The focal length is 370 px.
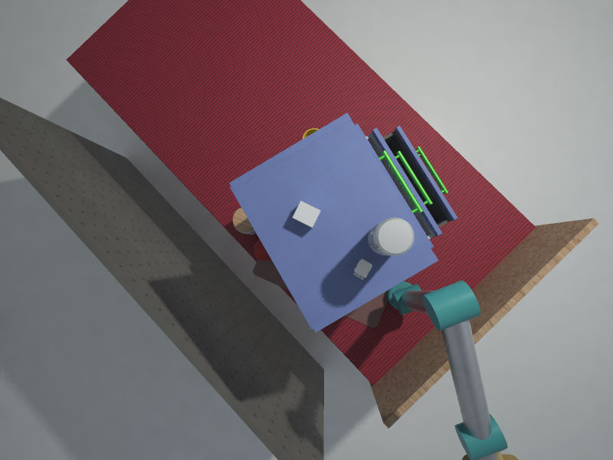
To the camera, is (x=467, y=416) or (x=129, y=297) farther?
(x=129, y=297)

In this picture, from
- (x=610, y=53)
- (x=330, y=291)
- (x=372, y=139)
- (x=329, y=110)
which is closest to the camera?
(x=330, y=291)

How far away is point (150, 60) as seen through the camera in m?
1.36

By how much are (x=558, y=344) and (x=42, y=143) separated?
8.402 ft

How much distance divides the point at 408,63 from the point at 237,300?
1.63m

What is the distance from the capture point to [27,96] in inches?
87.09

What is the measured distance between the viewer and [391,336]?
1257 millimetres

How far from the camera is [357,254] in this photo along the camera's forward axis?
2.455 ft

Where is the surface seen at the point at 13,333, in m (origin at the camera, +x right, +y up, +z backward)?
(-1.703, -0.599, -2.126)

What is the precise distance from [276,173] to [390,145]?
1.706ft

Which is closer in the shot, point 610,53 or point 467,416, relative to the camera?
point 467,416

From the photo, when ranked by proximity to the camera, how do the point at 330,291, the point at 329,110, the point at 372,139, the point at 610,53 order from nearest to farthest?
the point at 330,291 → the point at 372,139 → the point at 329,110 → the point at 610,53

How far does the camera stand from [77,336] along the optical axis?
2106 millimetres

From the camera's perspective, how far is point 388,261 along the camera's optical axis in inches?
29.29

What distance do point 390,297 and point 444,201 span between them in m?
0.38

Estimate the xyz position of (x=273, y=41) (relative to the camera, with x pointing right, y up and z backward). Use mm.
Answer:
(-119, 693, -1343)

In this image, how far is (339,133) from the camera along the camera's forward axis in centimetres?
76.5

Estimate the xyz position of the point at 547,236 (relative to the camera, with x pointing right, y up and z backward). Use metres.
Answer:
(0.744, -0.020, -1.130)

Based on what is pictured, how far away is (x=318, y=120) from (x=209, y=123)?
0.40m

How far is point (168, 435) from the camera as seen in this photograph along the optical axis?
80.53 inches

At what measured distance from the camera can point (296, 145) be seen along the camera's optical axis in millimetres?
768

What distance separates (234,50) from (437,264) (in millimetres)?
1063

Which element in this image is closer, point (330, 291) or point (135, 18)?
point (330, 291)
